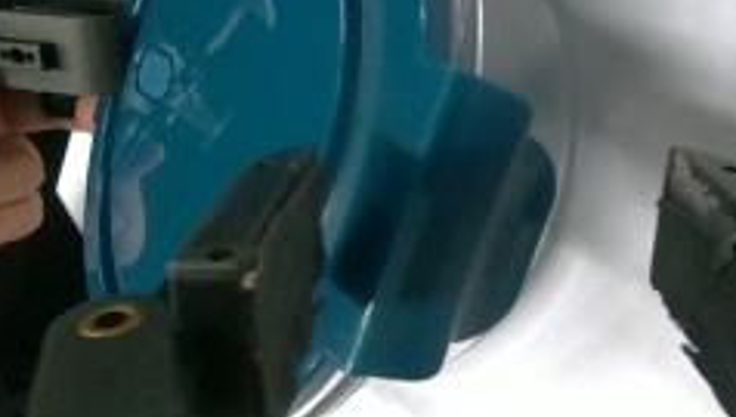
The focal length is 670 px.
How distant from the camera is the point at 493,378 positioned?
0.550ft

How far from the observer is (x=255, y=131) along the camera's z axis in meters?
0.14

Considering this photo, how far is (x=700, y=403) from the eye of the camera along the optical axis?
127mm

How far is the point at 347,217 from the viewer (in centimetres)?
9.3

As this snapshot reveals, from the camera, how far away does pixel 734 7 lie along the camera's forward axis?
0.423 ft

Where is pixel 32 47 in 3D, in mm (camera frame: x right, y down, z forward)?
(-96, -47, 199)

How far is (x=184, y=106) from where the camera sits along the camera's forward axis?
0.551 feet

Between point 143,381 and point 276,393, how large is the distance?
0.02 meters

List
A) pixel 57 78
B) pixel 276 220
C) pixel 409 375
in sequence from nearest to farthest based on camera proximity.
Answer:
pixel 276 220
pixel 409 375
pixel 57 78

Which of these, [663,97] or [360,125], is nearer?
[360,125]

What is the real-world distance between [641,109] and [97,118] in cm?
15.9

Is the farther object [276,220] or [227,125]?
[227,125]

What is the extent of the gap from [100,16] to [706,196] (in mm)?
170

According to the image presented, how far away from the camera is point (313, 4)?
0.418 feet

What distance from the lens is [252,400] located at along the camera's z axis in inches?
2.89

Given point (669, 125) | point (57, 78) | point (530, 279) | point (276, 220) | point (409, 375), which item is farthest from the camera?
point (57, 78)

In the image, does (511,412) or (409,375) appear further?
(511,412)

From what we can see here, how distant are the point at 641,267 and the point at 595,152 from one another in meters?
0.03

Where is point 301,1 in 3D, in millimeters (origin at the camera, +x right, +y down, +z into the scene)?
(-13, -41, 131)

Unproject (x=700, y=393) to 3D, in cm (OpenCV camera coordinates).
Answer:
(6.5, 3.6, 12.7)

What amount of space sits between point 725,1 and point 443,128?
0.08 meters

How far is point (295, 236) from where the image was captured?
0.08 m

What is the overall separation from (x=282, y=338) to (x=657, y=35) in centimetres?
11.1
